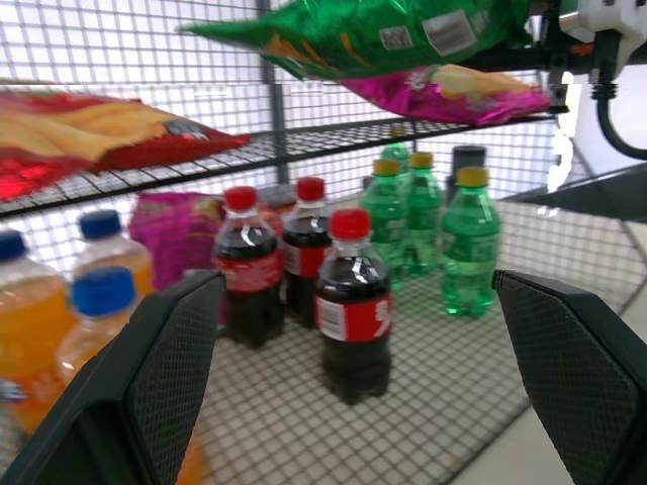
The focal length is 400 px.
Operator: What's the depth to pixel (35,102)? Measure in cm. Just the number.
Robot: 18
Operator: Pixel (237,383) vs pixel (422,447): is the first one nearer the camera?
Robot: no
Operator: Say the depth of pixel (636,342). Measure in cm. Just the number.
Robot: 6
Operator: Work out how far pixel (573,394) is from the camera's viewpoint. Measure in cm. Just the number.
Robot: 7
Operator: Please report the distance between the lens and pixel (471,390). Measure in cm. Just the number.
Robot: 33
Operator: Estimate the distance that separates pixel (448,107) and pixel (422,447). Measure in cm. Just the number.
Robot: 27
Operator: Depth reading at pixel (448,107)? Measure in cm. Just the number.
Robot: 33
